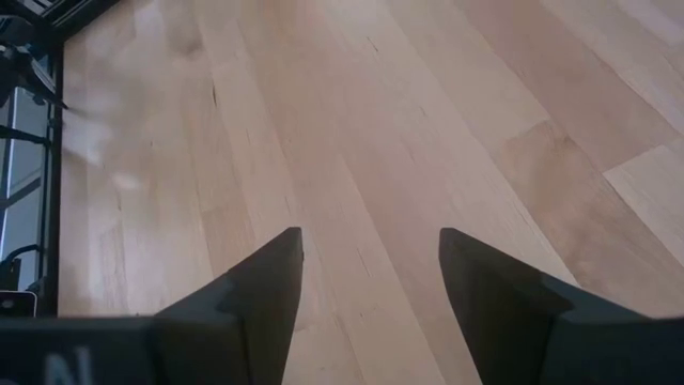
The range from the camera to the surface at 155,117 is 0.38 m.
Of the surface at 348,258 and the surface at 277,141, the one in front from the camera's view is the surface at 348,258.
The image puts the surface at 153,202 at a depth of 0.33 m.
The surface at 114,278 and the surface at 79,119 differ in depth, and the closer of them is the surface at 114,278.
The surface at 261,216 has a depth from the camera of 0.28 m.
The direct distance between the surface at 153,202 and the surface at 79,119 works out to 0.21 m.
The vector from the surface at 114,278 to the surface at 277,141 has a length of 0.20 m.
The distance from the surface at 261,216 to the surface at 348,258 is 0.08 m.
